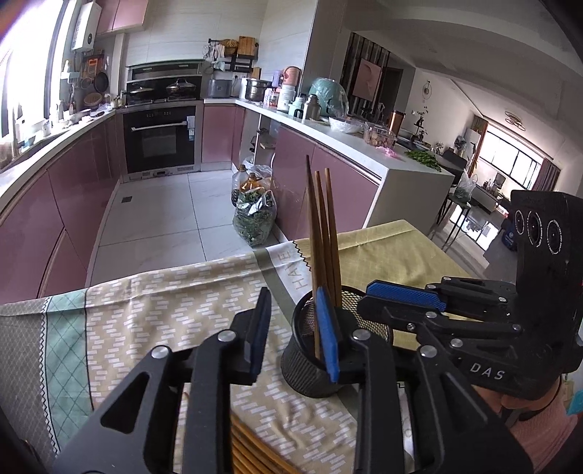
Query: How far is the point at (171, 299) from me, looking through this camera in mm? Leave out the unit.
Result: 250
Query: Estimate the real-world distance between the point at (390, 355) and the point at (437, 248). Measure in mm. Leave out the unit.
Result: 511
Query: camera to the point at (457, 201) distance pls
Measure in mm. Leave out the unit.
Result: 1848
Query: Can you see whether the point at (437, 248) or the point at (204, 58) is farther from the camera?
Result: point at (204, 58)
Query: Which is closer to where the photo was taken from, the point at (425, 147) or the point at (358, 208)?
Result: point at (358, 208)
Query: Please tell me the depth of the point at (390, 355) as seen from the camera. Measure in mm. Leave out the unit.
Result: 66
